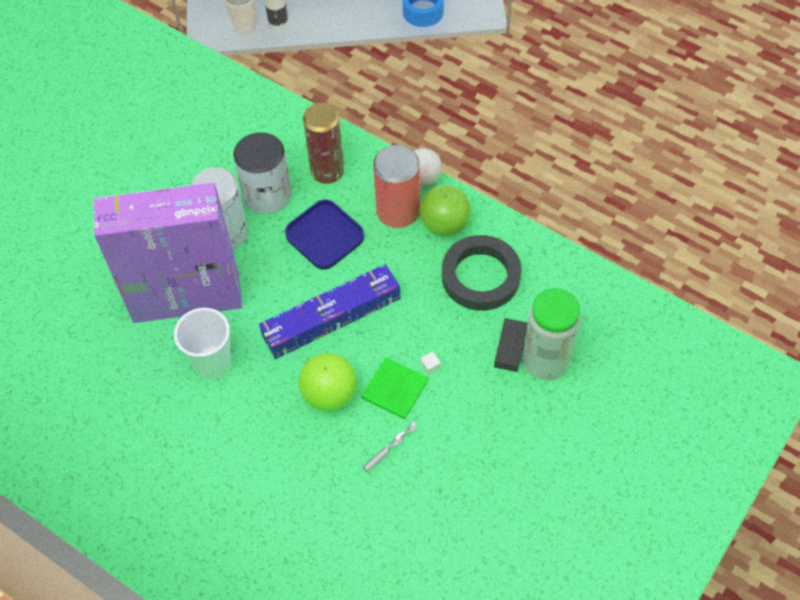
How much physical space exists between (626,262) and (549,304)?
1.12m

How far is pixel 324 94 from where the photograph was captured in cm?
281.2

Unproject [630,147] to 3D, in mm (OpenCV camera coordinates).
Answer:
(537, -355, 2713)

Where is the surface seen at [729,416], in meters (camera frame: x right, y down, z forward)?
(0.441, 0.156, 1.559)

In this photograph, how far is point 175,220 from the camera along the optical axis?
1464 mm

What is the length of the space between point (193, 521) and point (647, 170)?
155.8 cm

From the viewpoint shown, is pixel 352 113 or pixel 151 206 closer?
pixel 151 206

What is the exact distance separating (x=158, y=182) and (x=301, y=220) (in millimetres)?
234

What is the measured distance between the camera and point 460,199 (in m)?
1.67

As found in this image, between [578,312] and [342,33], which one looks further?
[342,33]

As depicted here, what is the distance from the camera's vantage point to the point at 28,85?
1.88m

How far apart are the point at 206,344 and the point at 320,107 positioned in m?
0.38

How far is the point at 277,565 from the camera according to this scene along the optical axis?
57.79 inches

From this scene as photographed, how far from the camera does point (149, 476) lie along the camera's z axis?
1532 millimetres

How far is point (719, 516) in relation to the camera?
1.49 m

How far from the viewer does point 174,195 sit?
4.867ft
